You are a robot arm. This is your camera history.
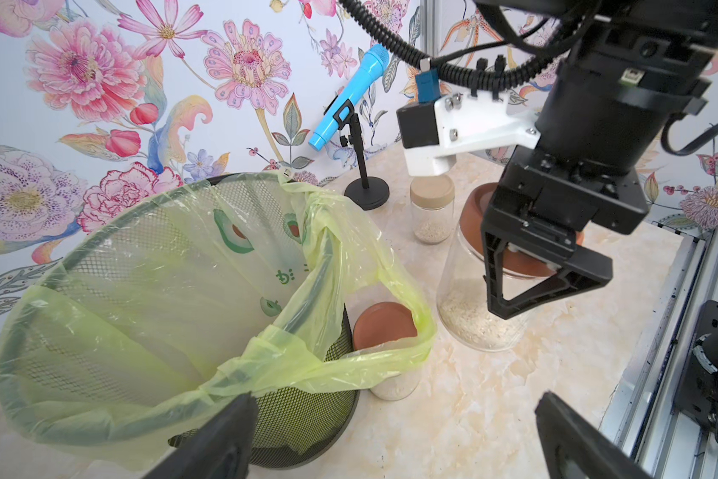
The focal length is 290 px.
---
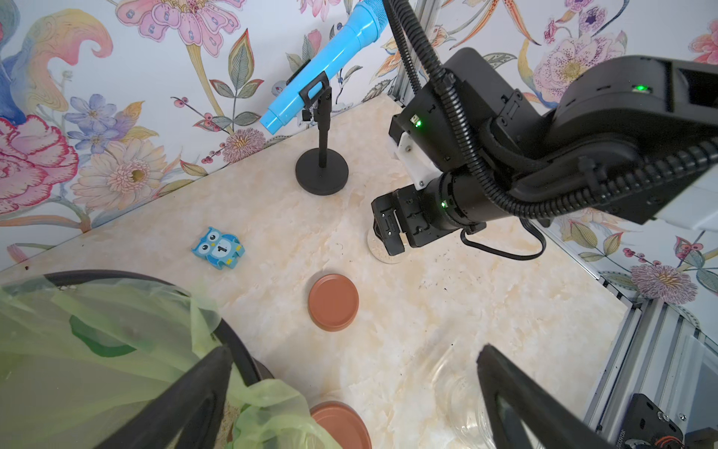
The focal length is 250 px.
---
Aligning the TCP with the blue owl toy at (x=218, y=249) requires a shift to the left.
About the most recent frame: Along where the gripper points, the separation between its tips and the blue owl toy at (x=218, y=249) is 282mm.
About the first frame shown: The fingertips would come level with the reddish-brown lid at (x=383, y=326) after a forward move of 210mm.
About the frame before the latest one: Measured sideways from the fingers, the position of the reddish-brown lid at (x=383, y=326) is 17mm left.
